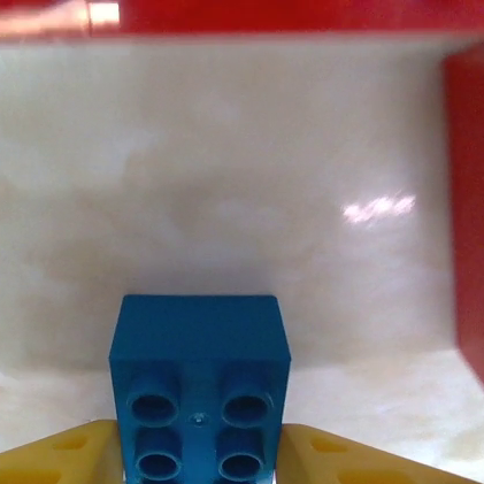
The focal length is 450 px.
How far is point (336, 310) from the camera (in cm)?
9.5
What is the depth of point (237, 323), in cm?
8.5
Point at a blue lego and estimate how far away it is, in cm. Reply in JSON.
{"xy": [199, 362], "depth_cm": 7.8}
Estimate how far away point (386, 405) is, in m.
0.111
